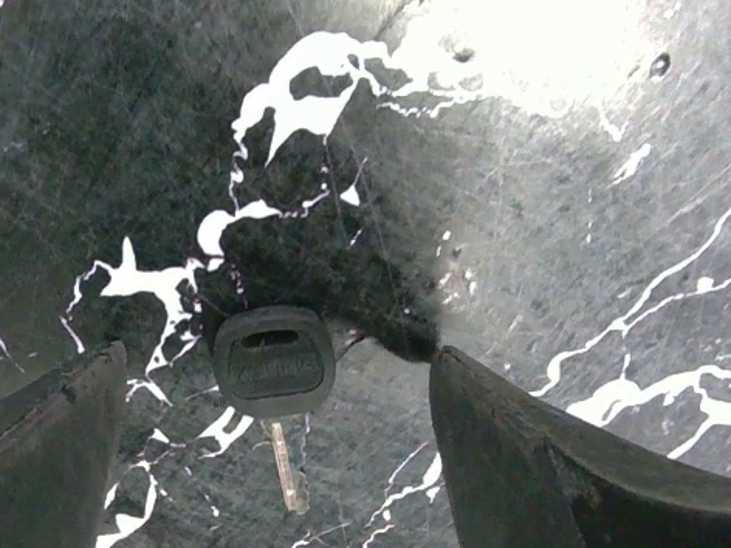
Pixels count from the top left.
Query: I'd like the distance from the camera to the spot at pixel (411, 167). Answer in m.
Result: Maybe 0.133m.
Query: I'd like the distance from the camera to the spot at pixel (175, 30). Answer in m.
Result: Maybe 0.114m.
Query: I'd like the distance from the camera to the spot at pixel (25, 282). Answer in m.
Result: Maybe 0.132m.
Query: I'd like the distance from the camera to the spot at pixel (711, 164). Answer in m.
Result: Maybe 0.143m.
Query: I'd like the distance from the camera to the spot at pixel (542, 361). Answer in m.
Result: Maybe 0.161m.
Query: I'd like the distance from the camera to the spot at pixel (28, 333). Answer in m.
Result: Maybe 0.138m.
